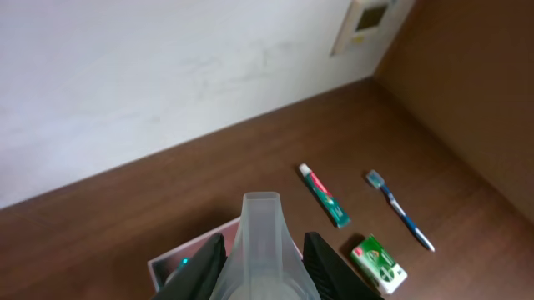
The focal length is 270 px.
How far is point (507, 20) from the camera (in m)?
0.518
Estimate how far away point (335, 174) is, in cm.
60.0
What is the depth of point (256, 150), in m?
0.607
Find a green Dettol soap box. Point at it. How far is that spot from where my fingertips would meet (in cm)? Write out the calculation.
Where the fingertips would meet: pixel (265, 246), depth ≈ 9.5 cm
Green Dettol soap box: pixel (382, 270), depth ≈ 46.3 cm
Forward = object depth - fingertip depth = 46.3 - 9.5 = 36.8 cm
Right of the fingertips ≈ 19.8 cm
Down from the fingertips ≈ 17.3 cm
Distance = sqrt(forward^2 + right^2 + down^2) = sqrt(36.8^2 + 19.8^2 + 17.3^2) = 45.2 cm
